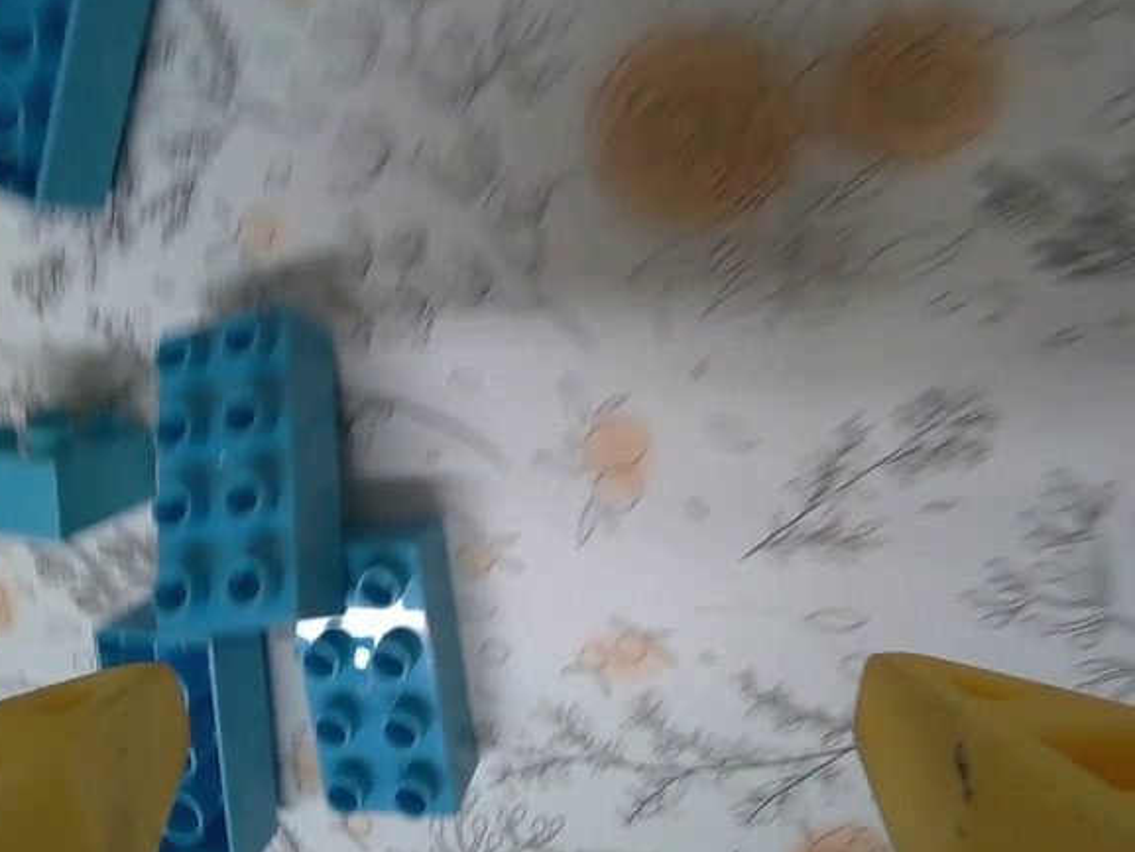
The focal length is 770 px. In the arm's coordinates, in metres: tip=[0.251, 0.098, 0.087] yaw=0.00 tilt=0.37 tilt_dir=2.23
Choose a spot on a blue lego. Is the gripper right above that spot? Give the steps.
Blue lego: pixel (44, 6)
Spot straight below the gripper: (599, 512)
Offset right in the image ≈ -0.107 m
Offset up in the image ≈ 0.107 m
Image right, in the arm's axes = (cos(yaw), sin(yaw)) = (cos(0.00), sin(0.00)) = (1.000, 0.000)
Image up, in the arm's axes = (-sin(yaw), cos(yaw)) = (0.000, 1.000)
Move = offset right × image right + offset up × image up = -0.107 × (1.000, 0.000) + 0.107 × (0.000, 1.000) = (-0.107, 0.107) m
Target = tip + move = (0.251, 0.098) + (-0.107, 0.107) = (0.144, 0.205) m
Distance to move = √((-0.107)² + 0.107²) = 0.151 m
Lined up (within 0.02 m)? 0.151 ≥ 0.02, so no
